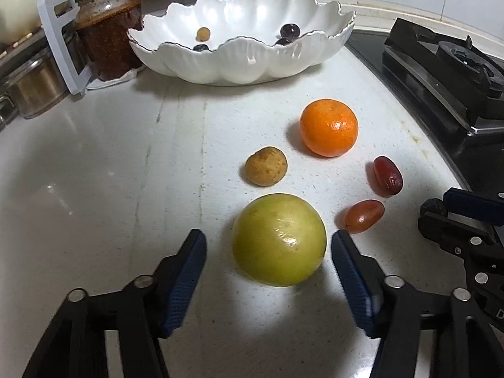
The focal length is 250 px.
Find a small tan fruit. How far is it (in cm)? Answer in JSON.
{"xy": [266, 166], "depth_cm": 15.8}
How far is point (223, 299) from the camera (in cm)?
12.2
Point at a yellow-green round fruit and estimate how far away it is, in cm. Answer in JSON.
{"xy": [279, 240], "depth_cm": 10.2}
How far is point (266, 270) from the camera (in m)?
0.103
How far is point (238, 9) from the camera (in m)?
0.360
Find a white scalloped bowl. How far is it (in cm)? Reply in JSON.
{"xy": [247, 66], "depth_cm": 20.3}
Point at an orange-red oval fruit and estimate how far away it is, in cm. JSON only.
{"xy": [364, 215], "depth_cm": 13.9}
